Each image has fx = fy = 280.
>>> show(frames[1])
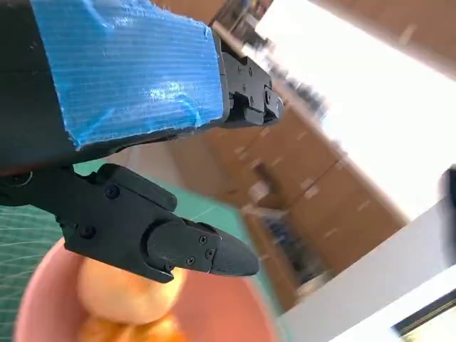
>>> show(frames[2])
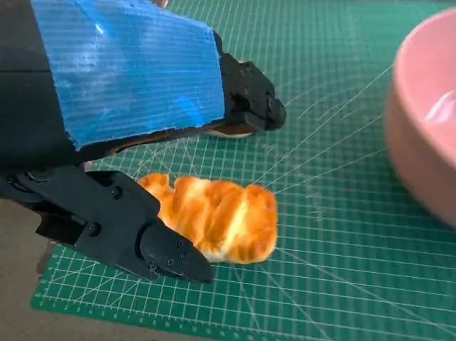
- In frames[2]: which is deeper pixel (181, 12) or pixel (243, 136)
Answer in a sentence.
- Pixel (181, 12) is the more distant one.
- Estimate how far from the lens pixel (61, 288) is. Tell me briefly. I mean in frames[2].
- Roughly 0.21 m.
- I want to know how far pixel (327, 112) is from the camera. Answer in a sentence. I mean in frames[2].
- The camera is 0.29 m from pixel (327, 112).
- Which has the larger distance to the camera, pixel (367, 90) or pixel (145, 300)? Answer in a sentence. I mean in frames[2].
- Pixel (367, 90), it's more distant.
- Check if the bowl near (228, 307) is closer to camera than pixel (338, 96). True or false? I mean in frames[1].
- true
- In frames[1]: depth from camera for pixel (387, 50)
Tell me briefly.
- Close to 1.86 m.
